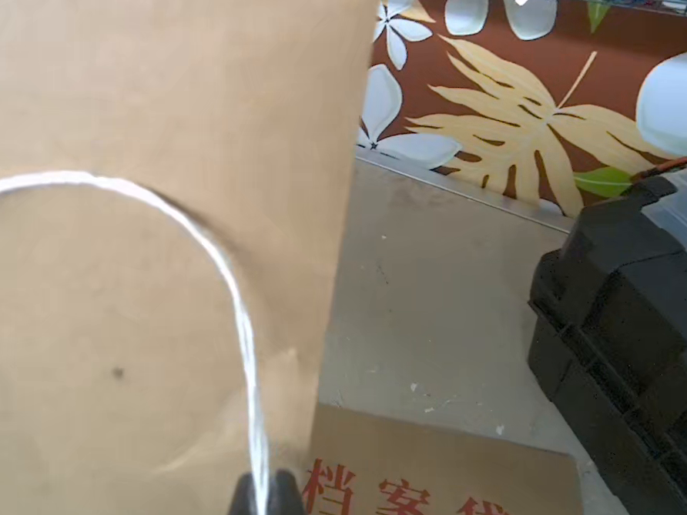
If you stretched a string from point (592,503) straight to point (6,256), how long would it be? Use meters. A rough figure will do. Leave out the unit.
0.45
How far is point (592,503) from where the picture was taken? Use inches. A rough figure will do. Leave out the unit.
17
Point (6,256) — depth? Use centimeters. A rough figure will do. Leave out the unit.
8
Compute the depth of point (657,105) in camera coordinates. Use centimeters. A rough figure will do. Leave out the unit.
51
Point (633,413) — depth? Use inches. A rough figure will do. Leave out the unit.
14
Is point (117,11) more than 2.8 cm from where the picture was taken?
yes
